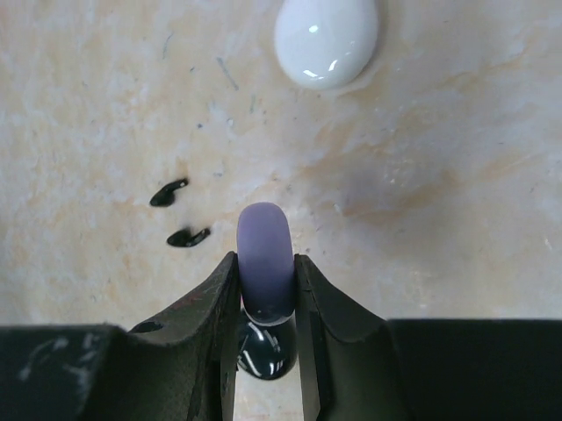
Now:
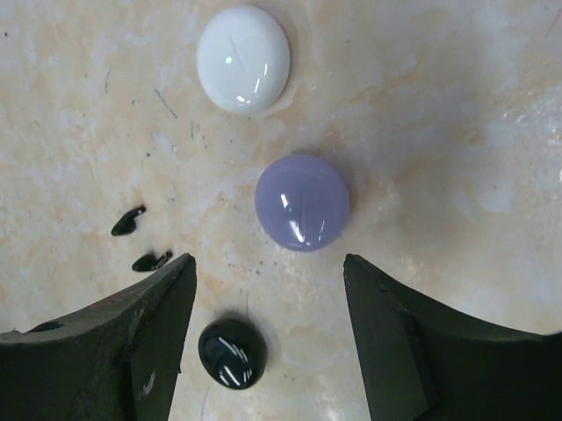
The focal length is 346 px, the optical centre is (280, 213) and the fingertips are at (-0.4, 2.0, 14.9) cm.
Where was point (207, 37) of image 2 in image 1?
[293, 3]
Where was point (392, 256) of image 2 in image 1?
[457, 255]
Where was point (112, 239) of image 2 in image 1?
[147, 211]
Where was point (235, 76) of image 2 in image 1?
[317, 47]
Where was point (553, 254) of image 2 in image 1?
out of view
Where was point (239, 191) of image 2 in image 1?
[295, 172]
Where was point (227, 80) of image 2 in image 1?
[307, 50]
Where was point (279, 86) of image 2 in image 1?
[360, 64]
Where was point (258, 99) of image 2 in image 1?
[334, 75]
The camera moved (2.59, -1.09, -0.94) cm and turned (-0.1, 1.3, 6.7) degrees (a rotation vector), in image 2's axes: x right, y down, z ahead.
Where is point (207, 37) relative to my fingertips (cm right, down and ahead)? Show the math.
Same point in image 1: (293, 3)
Lens distortion: small
With the camera's turn undone = (293, 3) rotated by (0.1, -1.3, -6.7) degrees = (261, 3)
Shift in x = 261 − 207 = 54 px
Pixels from centre = 261 − 280 = -19 px
Depth = (focal length × move right − pixels from centre × move ahead) / shift = (346 × 2.59 − (-19) × (-0.94)) / 54 = (896.14 − 17.86) / 54 = 878.28 / 54 = 16.3 cm
Right of the camera = (x − centre x) × depth / focal length = (207 − 280) × 16.3 / 346 = -3.4 cm
Down from the camera = (y − centre y) × depth / focal length = (37 − 213) × 16.3 / 346 = -8.3 cm
From the fingertips = (right, down, depth) − fingertips = (-3.4, -8.3, 16.3) − (-0.4, 2.0, 14.9) = (-3.0, -10.3, 1.4) cm
Would closing now pinch that exact spot? no
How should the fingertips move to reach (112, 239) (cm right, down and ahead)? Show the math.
Same point in image 1: (147, 211)
Lens distortion: small
With the camera's turn undone = (147, 211) rotated by (0.1, -1.3, -6.7) degrees = (139, 227)
Shift in x = 139 − 112 = 27 px
Pixels from centre = 139 − 280 = -141 px
Depth = (focal length × move right − pixels from centre × move ahead) / shift = (346 × 2.59 − (-141) × (-0.94)) / 27 = (896.14 − 132.54) / 27 = 763.6 / 27 = 28.3 cm
Right of the camera ≈ -13.9 cm
Down from the camera ≈ 2.2 cm
From the fingertips = (right, down, depth) − fingertips = (-13.9, 2.2, 28.3) − (-0.4, 2.0, 14.9) = (-13.5, 0.2, 13.4) cm
Would closing now pinch that exact spot? no
